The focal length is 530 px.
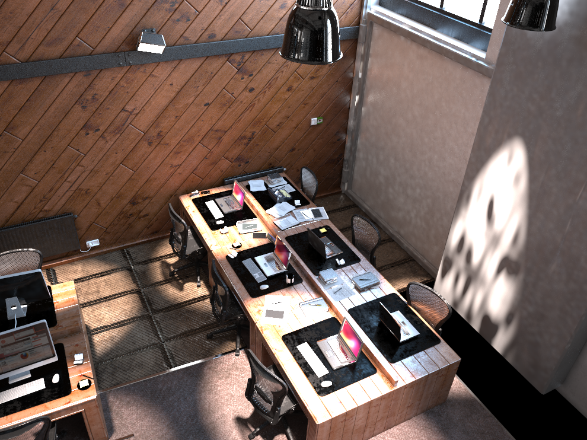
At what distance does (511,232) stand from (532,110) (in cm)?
135

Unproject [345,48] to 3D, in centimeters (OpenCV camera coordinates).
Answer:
(78, -254, 780)

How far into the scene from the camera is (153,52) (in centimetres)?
638

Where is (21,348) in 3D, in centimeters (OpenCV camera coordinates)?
(-254, 120, 490)

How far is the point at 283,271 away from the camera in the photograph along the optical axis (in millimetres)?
6410

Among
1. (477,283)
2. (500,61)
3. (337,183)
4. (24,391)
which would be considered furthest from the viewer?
(337,183)

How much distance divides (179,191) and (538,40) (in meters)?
5.07

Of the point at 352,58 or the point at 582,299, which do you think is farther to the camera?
the point at 352,58

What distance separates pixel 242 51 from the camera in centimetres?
700

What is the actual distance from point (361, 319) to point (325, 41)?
11.0 feet

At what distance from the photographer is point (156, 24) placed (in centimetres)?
634

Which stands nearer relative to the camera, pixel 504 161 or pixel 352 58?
pixel 504 161

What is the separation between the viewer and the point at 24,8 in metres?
5.61

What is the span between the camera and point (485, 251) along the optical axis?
619 cm

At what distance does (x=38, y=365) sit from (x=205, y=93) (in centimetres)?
395

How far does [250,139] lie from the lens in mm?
7890

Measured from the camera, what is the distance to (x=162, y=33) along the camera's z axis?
643 cm

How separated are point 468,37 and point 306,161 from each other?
10.7 ft

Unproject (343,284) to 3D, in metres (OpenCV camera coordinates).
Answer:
(0.60, 0.78, 6.34)

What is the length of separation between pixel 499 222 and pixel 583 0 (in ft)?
7.79

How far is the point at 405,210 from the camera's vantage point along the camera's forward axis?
26.0ft

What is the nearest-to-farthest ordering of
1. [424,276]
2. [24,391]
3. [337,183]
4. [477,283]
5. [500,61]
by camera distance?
[24,391], [500,61], [477,283], [424,276], [337,183]

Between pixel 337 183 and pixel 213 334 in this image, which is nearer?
pixel 213 334
